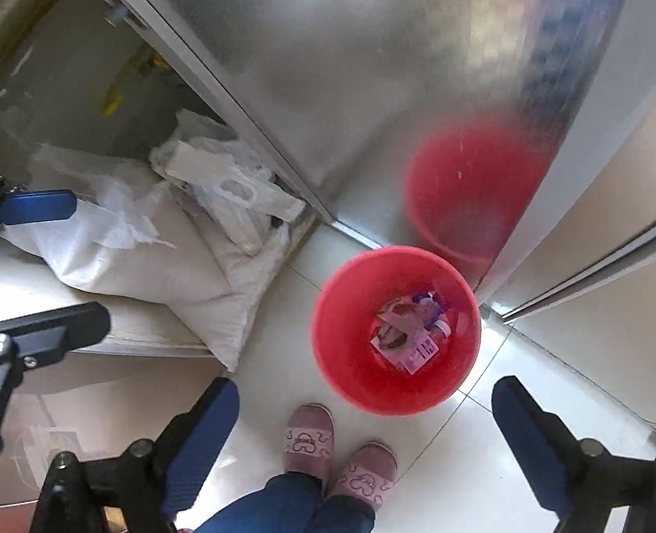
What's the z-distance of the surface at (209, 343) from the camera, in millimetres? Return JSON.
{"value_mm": 524}

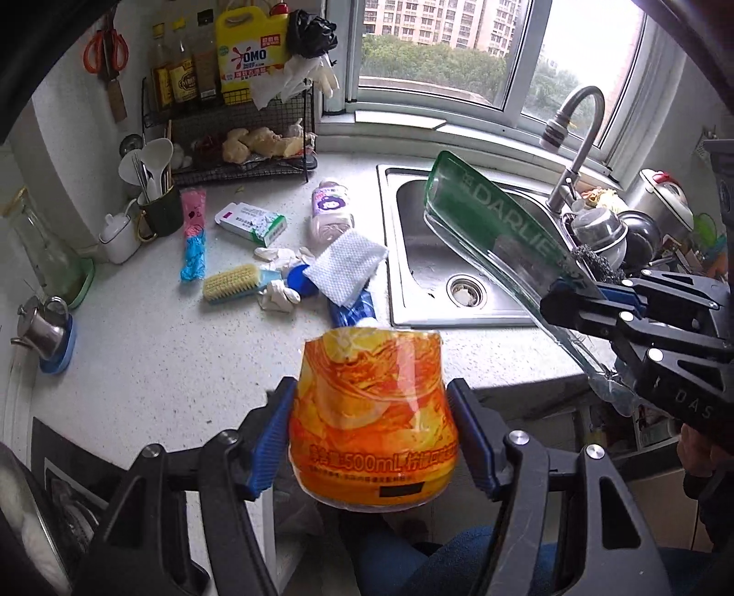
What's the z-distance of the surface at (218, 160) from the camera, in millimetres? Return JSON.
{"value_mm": 467}

